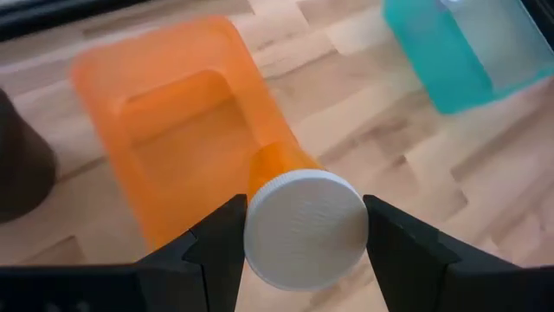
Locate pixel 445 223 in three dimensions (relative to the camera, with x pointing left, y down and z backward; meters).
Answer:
(-0.184, 0.071, -0.308)

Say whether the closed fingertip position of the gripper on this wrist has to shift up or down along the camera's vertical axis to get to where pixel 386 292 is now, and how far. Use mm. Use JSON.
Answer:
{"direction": "down", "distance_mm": 22}

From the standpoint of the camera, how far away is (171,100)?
26.9 centimetres

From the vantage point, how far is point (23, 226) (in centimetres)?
21.9

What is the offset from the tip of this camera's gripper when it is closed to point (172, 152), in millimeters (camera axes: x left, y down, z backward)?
(108, -25, -148)

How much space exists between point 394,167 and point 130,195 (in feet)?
0.872

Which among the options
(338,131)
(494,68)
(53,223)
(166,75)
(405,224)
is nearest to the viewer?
(405,224)

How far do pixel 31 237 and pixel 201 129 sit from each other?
6.22 inches

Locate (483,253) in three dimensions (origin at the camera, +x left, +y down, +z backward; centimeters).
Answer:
(-4.6, 2.2, -6.3)

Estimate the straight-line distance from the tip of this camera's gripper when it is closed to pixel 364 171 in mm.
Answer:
207

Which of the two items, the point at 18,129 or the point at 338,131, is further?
the point at 338,131

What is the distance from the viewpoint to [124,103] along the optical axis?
0.845 ft

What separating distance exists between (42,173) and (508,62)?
1.656 ft

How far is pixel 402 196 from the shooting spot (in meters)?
0.303

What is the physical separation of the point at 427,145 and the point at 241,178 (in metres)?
0.220

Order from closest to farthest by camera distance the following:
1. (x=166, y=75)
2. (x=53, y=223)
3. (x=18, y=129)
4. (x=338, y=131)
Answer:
1. (x=18, y=129)
2. (x=53, y=223)
3. (x=166, y=75)
4. (x=338, y=131)

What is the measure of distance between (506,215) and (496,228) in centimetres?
2.4

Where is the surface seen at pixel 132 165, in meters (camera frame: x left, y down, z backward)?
(0.131, 0.007, -0.248)

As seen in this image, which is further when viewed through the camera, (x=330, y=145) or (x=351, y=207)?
(x=330, y=145)

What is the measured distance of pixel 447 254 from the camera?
0.205ft

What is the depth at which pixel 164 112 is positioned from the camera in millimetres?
264

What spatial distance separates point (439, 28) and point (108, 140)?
0.355 m

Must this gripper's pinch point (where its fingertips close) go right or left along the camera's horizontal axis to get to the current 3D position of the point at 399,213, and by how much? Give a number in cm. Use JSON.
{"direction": "right", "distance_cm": 2.7}

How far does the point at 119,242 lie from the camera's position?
0.767ft

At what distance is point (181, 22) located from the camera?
289 millimetres

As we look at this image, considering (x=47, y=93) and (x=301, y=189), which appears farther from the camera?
(x=47, y=93)

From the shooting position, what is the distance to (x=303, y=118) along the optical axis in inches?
11.68
